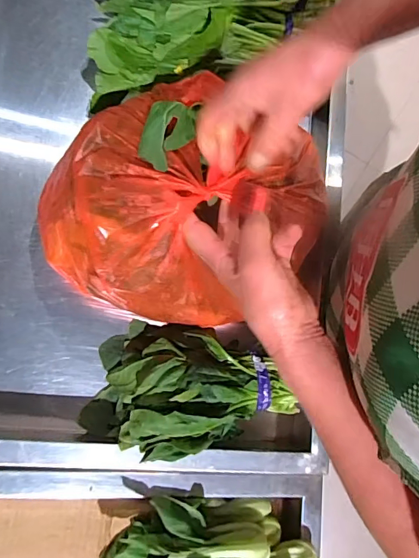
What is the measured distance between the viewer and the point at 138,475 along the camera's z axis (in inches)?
19.32

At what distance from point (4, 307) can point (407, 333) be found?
0.471 meters

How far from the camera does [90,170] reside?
0.401 metres

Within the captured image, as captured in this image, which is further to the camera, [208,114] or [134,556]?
[134,556]

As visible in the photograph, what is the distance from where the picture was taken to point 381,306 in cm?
24.5

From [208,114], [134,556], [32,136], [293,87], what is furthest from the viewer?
[32,136]

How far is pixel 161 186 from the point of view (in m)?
0.383

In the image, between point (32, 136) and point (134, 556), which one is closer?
point (134, 556)

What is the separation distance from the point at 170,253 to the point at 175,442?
8.75 inches

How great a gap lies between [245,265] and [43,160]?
0.377m

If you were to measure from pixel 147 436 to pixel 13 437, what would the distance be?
139mm

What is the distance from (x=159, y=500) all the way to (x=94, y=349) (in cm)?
19.1

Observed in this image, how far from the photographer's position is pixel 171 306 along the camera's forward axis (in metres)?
0.479

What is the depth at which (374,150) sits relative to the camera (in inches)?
54.50

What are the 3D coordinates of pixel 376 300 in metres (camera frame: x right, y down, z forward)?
(0.100, 0.012, 0.253)

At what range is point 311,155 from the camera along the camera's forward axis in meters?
0.502

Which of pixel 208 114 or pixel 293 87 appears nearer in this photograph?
pixel 293 87

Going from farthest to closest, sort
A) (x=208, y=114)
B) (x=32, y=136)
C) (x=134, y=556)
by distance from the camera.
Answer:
(x=32, y=136) > (x=134, y=556) > (x=208, y=114)

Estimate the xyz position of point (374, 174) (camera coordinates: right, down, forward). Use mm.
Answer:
(548, -350, 1378)

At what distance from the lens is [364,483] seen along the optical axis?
322mm

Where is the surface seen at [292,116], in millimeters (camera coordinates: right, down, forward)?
(65, -126, 322)

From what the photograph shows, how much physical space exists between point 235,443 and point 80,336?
23.2 cm

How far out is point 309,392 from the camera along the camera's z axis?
330 millimetres
